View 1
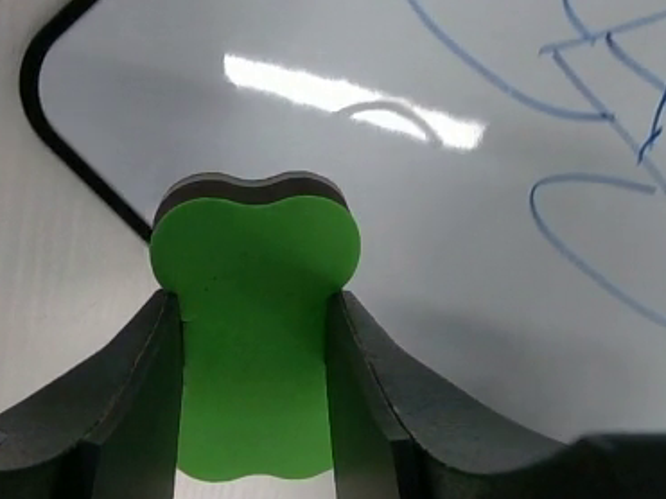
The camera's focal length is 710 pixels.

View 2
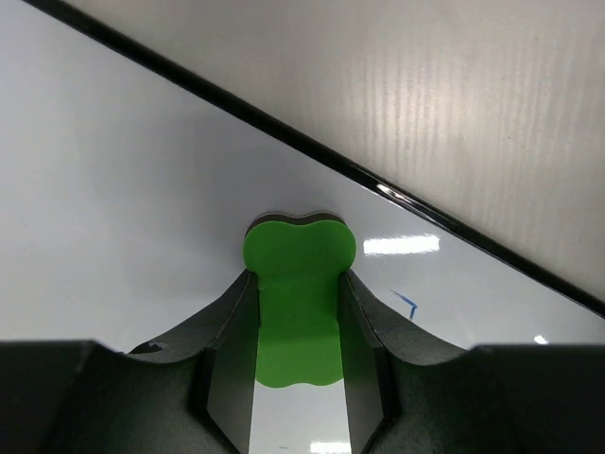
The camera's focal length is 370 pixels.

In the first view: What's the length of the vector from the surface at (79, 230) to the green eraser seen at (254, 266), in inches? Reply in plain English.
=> About 4.5 inches apart.
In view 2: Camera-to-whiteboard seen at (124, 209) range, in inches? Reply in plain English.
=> 5.7 inches or so.
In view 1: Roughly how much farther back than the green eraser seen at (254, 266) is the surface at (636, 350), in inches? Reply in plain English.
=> The surface at (636, 350) sits 6.2 inches further back.
